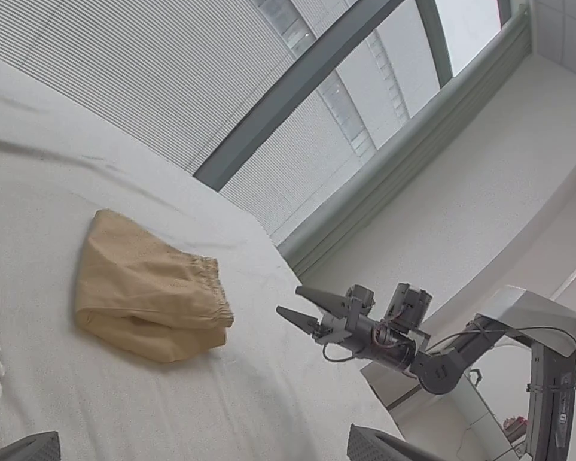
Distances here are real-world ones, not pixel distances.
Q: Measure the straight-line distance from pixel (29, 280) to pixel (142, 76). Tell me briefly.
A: Between pixel (29, 280) and pixel (142, 76), the distance is 1.114 m.
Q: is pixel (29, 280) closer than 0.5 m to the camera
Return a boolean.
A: True
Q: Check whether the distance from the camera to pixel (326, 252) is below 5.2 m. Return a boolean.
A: True
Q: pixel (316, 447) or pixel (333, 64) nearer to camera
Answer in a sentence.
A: Measured from the camera, the closer of pixel (316, 447) and pixel (333, 64) is pixel (316, 447).
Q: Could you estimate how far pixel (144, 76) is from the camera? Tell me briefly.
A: The range from the camera to pixel (144, 76) is 1.100 m.
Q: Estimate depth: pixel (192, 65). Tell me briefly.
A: The depth of pixel (192, 65) is 1.204 m.
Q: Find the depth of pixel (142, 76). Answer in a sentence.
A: From the viewpoint of this photo, pixel (142, 76) is 1.098 m away.
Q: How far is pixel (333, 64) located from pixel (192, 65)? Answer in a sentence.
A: Measured in 3D, the distance from pixel (333, 64) to pixel (192, 65) is 0.653 m.
